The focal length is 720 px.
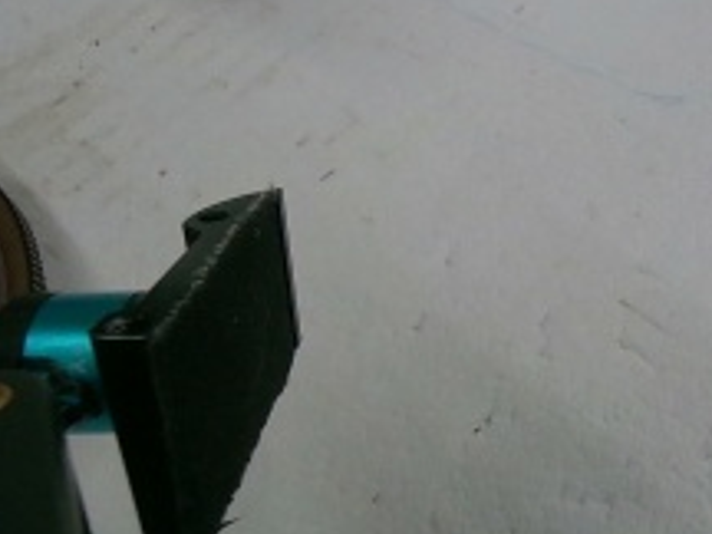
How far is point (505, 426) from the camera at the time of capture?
146mm

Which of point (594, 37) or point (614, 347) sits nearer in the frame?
point (614, 347)

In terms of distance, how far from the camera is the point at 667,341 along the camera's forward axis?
0.150 metres

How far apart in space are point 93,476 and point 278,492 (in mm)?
35

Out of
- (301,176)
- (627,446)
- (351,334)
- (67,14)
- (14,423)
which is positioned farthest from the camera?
(67,14)

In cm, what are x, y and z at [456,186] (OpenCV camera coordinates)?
(2.6, -2.1, 18.5)

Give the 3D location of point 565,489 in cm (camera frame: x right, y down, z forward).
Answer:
(4.1, 4.4, 13.6)

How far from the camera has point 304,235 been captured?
0.599 feet

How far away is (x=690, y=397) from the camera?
0.467ft

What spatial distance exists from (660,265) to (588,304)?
21 mm

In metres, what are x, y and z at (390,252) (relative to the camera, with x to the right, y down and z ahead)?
(0.009, -0.004, 0.176)

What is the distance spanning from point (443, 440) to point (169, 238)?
0.284 feet

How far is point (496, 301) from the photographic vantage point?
0.163 meters

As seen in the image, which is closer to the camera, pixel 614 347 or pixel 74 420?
pixel 74 420

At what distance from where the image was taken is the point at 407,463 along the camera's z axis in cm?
14.5

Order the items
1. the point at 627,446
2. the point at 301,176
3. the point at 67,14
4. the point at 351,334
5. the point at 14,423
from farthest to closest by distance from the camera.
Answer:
the point at 67,14
the point at 301,176
the point at 351,334
the point at 627,446
the point at 14,423

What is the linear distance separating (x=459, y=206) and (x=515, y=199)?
0.014 metres

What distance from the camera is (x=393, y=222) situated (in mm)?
181

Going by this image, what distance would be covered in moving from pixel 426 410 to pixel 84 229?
3.97 inches

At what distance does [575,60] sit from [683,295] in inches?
3.33

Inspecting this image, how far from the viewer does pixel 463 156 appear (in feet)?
0.624

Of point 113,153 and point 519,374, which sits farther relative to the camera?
point 113,153

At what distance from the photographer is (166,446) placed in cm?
7.8
